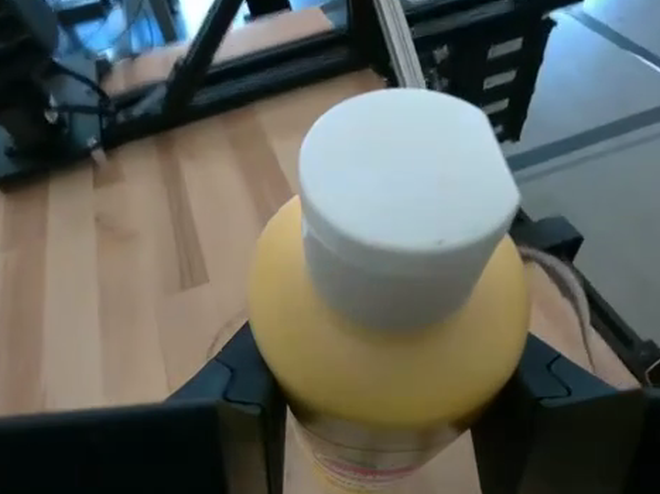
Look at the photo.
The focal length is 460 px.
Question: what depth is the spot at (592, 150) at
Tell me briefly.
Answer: Maybe 1628 millimetres.

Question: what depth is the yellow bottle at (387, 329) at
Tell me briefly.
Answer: Maybe 65 millimetres.

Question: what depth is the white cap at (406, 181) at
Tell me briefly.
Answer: Maybe 54 millimetres.

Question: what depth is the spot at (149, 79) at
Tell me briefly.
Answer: Maybe 574 millimetres.

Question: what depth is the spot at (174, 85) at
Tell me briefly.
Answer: Maybe 462 millimetres.

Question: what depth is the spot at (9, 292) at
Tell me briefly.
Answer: Maybe 376 millimetres.

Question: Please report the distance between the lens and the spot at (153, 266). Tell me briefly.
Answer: Roughly 378 millimetres from the viewpoint.

